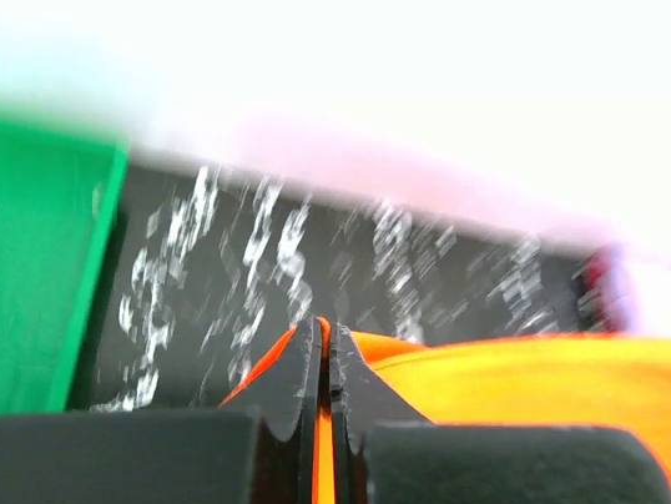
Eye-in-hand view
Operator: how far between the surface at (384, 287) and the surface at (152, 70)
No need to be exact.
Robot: 34 cm
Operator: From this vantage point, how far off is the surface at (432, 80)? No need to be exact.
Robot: 47 cm
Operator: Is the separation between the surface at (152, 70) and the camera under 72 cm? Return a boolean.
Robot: true
